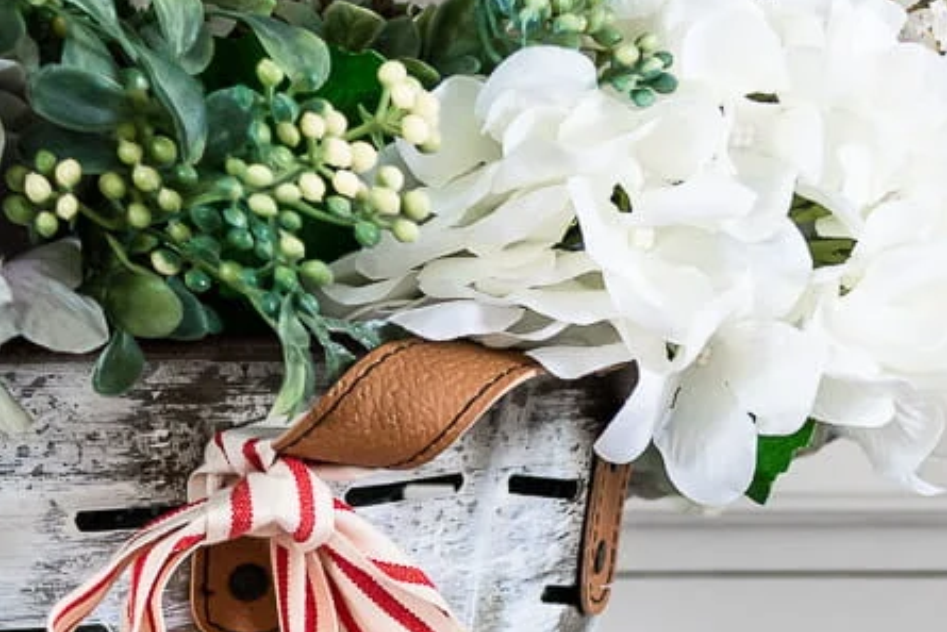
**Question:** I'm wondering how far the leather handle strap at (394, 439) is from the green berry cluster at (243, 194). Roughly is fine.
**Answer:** 74 millimetres

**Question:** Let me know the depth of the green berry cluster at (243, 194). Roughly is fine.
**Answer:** 847 millimetres

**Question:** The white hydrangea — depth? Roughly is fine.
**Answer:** 898 millimetres

